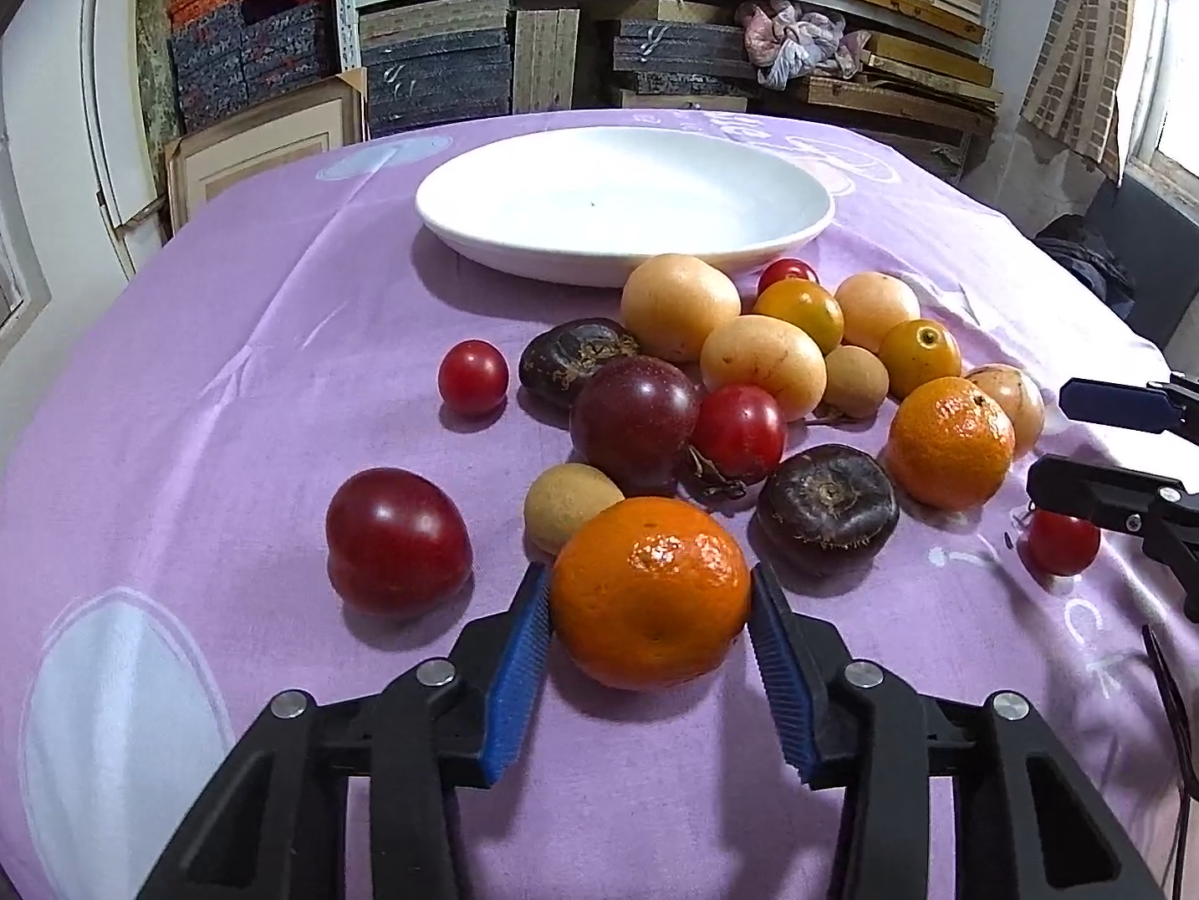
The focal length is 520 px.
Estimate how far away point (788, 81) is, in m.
1.11
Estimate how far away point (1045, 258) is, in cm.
39.5
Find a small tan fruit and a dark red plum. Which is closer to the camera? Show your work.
Small tan fruit: pixel (571, 505), depth ≈ 13.4 cm
Dark red plum: pixel (397, 541), depth ≈ 10.9 cm
Compare the depths: 10.9 < 13.4
Closer: dark red plum
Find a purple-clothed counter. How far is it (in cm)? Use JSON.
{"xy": [232, 395], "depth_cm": 18.6}
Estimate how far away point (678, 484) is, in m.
0.16
